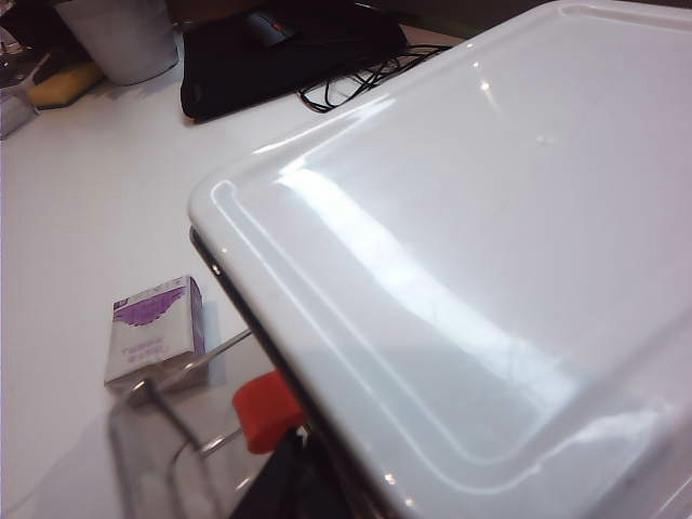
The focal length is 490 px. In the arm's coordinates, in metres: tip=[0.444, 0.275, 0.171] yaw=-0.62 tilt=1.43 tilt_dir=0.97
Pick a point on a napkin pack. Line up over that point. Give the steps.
Napkin pack: pixel (157, 330)
Where the gripper would land: (306, 449)
Offset right in the image ≈ -0.131 m
Offset up in the image ≈ 0.146 m
Image right, in the arm's axes = (cos(yaw), sin(yaw)) = (cos(-0.62), sin(-0.62)) = (0.814, -0.581)
Image up, in the arm's axes = (-sin(yaw), cos(yaw)) = (0.581, 0.814)
Move = offset right × image right + offset up × image up = -0.131 × (0.814, -0.581) + 0.146 × (0.581, 0.814) = (-0.022, 0.195) m
Goal = tip + move = (0.444, 0.275) + (-0.022, 0.195) = (0.422, 0.470) m
Length of the move = √((-0.022)² + 0.195²) = 0.196 m
Lined up already (within 0.02 m)? 0.196 ≥ 0.02, so no
